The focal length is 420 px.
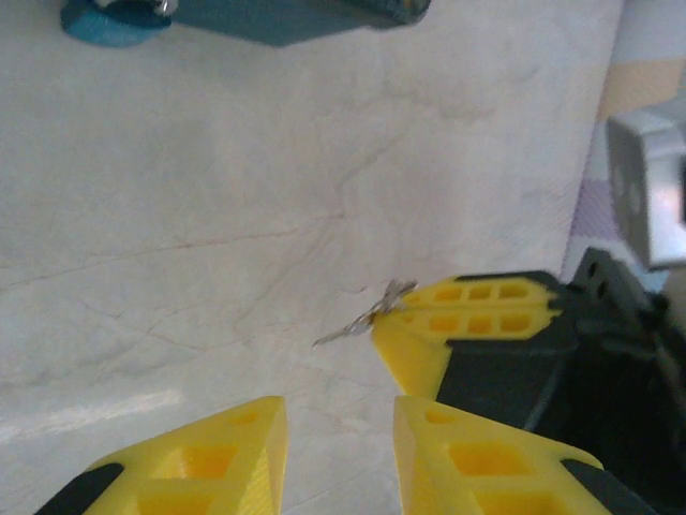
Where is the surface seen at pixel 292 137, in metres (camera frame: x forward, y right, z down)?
(0.208, -0.022, -0.060)

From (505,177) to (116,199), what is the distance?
0.350 metres

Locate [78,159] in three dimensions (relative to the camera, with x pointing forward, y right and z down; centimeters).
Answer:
(14.4, -8.9, -3.4)

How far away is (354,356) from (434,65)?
20.3 centimetres

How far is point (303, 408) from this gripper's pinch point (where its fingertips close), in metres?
0.173

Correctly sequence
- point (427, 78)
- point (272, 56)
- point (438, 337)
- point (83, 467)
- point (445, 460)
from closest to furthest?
point (445, 460)
point (438, 337)
point (83, 467)
point (272, 56)
point (427, 78)

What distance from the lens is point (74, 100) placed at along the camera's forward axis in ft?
0.458

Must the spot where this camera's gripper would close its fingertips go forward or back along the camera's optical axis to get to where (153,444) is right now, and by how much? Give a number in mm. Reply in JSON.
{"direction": "back", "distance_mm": 23}

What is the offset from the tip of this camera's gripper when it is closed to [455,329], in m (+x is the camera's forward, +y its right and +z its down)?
(0.053, 0.040, -0.011)

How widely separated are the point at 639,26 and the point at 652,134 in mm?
702

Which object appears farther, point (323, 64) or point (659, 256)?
point (323, 64)

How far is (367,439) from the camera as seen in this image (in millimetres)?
314

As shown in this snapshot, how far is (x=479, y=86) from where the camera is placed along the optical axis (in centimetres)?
33.2

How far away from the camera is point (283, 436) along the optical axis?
0.089m

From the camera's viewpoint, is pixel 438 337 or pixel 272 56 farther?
pixel 272 56

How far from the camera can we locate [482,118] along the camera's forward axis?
1.133ft

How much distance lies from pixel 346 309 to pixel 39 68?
0.628 feet

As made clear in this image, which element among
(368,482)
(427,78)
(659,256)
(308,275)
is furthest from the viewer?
(368,482)

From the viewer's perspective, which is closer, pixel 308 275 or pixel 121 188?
pixel 121 188

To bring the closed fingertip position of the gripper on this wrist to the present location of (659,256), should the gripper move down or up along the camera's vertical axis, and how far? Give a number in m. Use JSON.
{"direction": "up", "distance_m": 0.036}

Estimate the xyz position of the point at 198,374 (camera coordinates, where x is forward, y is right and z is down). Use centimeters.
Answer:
(19.7, -6.5, 5.4)

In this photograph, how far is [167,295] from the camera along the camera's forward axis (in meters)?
0.178

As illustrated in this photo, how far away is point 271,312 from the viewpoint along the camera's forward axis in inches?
8.72

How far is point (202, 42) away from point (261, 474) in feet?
0.532

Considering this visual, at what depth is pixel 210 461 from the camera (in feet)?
0.237

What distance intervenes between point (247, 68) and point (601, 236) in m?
0.635

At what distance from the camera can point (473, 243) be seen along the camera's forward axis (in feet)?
1.239
